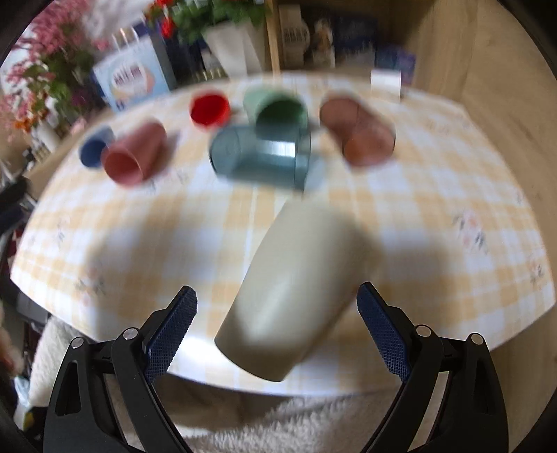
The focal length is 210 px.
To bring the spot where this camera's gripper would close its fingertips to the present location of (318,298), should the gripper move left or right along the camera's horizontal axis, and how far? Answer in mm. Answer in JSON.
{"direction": "right", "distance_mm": 22}

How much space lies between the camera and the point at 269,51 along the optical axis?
0.41m

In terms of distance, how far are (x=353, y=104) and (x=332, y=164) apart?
8.0 cm

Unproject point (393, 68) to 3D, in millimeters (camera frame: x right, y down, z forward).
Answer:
(354, -486, 428)

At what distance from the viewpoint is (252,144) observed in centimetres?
18.4

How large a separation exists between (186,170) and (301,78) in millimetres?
356

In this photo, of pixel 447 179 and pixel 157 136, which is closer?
pixel 447 179

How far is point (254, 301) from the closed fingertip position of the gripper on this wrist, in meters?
0.02

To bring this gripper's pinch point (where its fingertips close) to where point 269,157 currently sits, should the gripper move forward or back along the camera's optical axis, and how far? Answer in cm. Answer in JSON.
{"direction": "forward", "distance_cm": 5.4}

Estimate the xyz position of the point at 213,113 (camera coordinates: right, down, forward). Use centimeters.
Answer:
(-10.4, -19.9, 31.3)

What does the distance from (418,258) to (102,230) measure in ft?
1.24

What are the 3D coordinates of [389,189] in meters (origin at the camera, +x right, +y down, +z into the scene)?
(0.129, -0.047, 0.216)

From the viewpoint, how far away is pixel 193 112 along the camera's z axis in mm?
281

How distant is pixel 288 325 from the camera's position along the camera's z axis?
0.11 metres

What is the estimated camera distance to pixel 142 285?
0.595 ft

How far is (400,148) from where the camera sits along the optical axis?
0.25 m

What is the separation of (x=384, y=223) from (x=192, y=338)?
0.21m

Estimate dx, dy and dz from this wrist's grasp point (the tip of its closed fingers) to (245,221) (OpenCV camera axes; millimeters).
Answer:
(-30, -46, 79)

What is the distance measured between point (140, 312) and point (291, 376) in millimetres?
148

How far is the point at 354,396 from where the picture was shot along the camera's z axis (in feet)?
0.40

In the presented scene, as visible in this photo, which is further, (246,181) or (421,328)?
(246,181)

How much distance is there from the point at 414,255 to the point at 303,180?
0.444ft

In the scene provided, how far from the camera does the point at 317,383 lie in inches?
5.10

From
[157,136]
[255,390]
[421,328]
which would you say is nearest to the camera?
[421,328]

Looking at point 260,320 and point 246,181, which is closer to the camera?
point 260,320

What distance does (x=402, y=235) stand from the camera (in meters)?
0.18

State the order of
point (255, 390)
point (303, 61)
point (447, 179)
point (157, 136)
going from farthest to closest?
point (303, 61) > point (157, 136) > point (447, 179) > point (255, 390)
